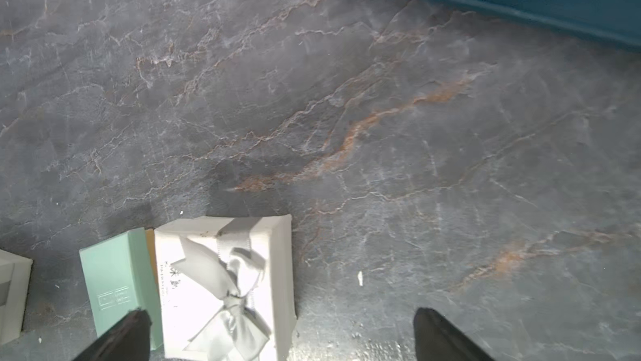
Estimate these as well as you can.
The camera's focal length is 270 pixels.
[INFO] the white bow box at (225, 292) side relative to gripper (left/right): left
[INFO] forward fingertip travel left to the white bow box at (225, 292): 0.04 m
